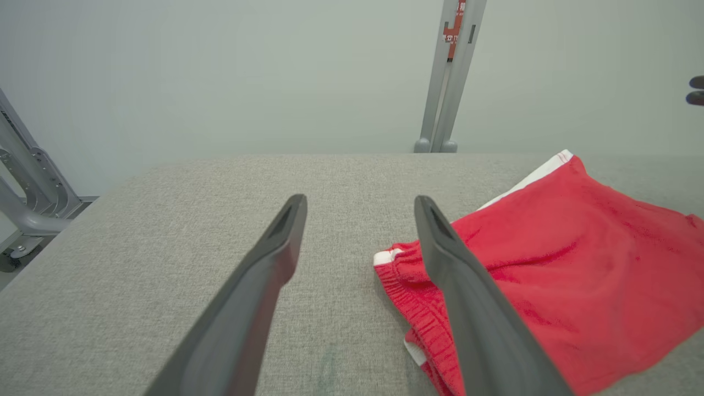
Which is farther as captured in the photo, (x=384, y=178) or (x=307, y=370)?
(x=384, y=178)

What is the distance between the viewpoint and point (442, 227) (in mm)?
89

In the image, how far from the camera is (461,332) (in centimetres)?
6.6

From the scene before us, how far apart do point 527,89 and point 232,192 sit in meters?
0.671

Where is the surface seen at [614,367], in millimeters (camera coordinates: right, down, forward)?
(135, 92, 128)

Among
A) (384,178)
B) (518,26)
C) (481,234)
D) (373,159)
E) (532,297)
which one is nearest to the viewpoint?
(532,297)

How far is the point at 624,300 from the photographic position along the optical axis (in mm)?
164

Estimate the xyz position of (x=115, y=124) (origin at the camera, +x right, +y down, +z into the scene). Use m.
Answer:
(-0.568, -0.156, 0.623)

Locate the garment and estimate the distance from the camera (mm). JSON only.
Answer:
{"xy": [556, 275], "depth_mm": 179}

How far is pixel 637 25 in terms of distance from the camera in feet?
1.751

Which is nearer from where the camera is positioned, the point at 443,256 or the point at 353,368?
the point at 443,256

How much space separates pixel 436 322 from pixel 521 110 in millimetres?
670

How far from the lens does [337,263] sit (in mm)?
219

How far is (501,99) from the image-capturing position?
62.7 cm

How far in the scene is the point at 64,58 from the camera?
0.528 metres

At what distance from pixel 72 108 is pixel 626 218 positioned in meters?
0.993

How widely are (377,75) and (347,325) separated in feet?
1.772

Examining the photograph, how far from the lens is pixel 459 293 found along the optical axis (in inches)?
2.73
